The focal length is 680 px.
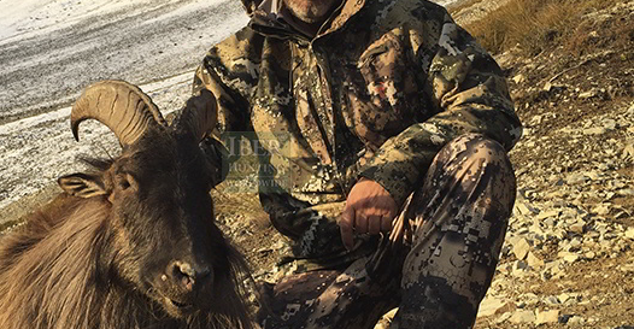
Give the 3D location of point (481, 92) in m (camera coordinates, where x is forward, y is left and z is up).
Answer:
(3.37, -0.79, 0.35)

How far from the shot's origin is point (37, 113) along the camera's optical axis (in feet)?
70.0

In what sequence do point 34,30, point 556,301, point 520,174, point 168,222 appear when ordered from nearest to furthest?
point 168,222
point 556,301
point 520,174
point 34,30

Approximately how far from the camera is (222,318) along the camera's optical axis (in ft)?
9.33

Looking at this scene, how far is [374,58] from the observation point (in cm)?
361

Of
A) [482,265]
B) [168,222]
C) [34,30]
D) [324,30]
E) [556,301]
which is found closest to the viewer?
[168,222]

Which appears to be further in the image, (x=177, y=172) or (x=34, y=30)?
(x=34, y=30)

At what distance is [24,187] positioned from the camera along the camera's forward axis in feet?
46.2

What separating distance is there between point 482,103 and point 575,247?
9.04 feet

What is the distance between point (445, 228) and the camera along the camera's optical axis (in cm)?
305

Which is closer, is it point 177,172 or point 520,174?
point 177,172

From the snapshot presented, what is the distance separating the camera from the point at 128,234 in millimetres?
2602

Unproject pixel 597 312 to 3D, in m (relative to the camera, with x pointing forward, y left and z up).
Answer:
(4.53, -1.78, -0.95)

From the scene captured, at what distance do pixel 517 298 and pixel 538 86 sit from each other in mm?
5519

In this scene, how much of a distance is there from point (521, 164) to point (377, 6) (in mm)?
4824

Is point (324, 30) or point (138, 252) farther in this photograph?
point (324, 30)

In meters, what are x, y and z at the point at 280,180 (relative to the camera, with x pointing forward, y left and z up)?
(3.89, 0.21, -0.09)

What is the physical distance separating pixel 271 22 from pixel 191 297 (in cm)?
175

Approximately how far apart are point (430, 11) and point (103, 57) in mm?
28284

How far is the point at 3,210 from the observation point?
504 inches

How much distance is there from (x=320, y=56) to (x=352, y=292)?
1260mm

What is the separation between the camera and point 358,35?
371 cm

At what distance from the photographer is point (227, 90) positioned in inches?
154
